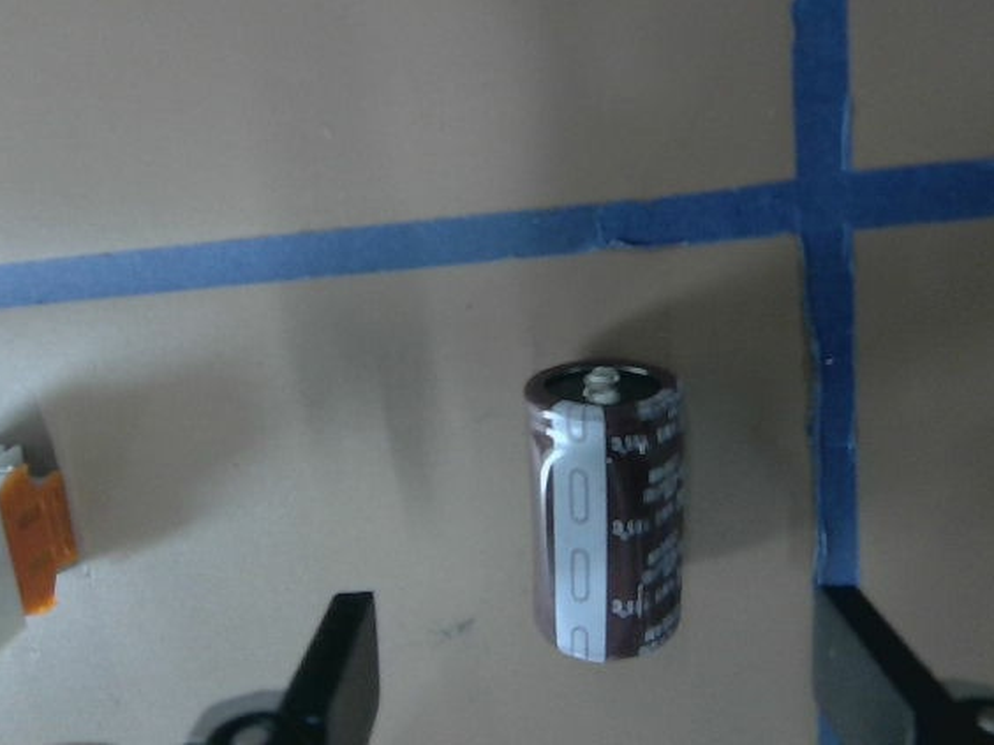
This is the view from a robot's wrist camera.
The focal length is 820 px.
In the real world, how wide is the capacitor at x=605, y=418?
About 2.8 centimeters.
